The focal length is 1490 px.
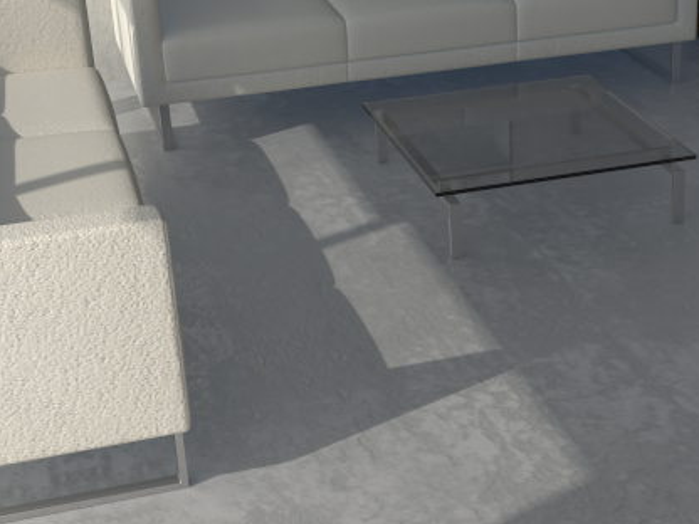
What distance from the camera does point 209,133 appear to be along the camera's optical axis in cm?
487

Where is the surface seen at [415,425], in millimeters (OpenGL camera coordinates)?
(139, -342, -3115)

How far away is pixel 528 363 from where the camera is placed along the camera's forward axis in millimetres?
3325

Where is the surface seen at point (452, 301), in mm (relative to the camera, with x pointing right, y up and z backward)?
(253, -96, -3636)

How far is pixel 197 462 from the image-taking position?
3.04m

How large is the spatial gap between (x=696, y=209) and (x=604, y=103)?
1.56 ft

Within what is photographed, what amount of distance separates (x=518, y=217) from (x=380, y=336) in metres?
0.77

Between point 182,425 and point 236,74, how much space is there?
79.9 inches

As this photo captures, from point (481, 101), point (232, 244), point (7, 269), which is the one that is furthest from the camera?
point (481, 101)

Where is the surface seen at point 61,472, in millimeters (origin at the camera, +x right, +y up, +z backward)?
(-573, -421, -3047)

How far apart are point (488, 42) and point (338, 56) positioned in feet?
1.63

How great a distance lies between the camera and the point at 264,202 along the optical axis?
430 cm

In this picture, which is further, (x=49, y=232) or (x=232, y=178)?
(x=232, y=178)

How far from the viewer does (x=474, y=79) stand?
524 centimetres

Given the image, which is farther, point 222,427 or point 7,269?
point 222,427

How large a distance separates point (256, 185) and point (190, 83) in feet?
1.51

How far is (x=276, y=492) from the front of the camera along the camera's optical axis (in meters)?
2.92

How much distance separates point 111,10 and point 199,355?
224 cm

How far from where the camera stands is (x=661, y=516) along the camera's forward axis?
2.75 m

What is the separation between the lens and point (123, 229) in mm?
2663

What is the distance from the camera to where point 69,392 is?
2.76 metres

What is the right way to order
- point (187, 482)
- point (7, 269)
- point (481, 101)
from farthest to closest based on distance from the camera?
point (481, 101) > point (187, 482) > point (7, 269)

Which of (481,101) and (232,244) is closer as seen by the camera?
(232,244)
